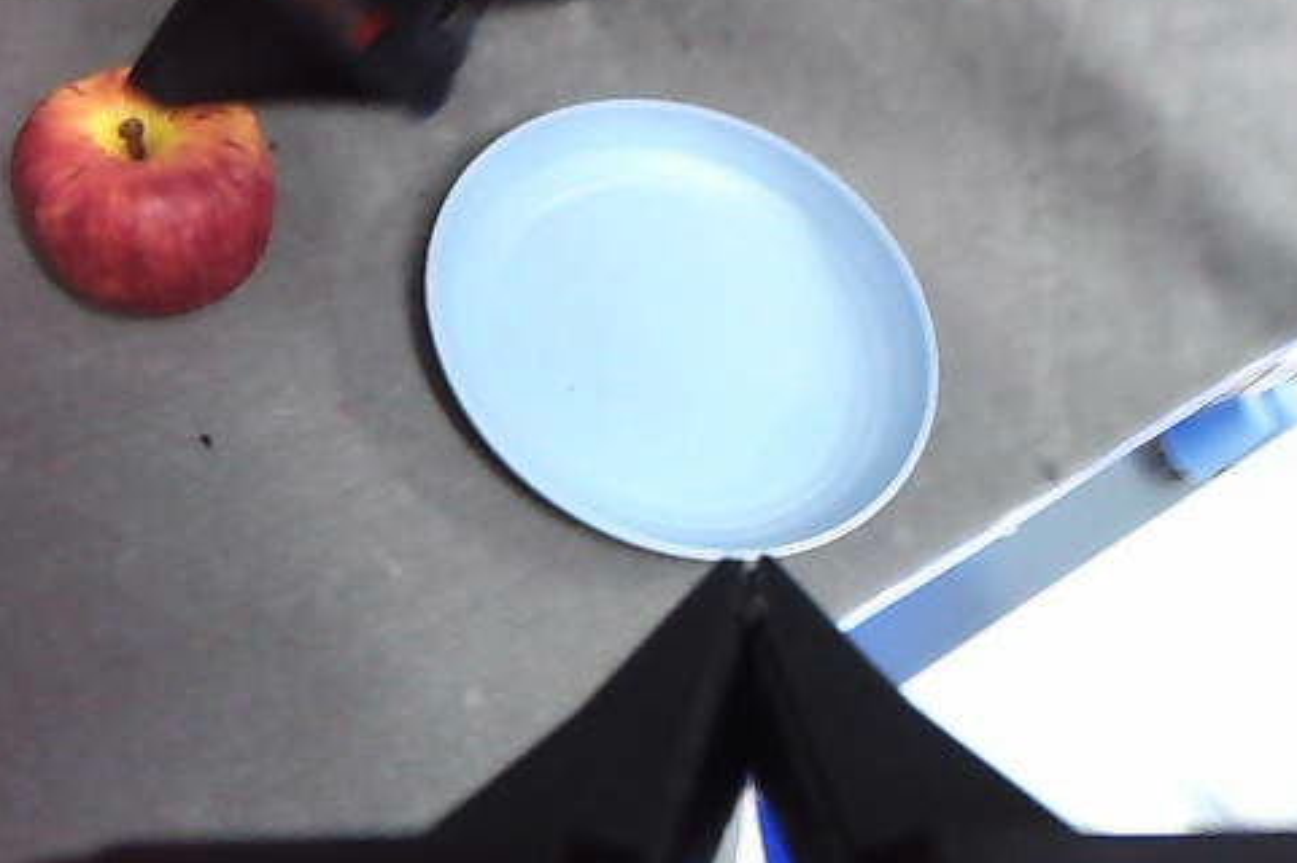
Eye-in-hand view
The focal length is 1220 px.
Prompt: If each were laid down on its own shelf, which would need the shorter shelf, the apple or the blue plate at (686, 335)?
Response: the apple

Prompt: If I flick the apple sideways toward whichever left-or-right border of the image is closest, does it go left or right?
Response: left

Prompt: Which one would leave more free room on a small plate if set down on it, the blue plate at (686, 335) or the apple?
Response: the apple

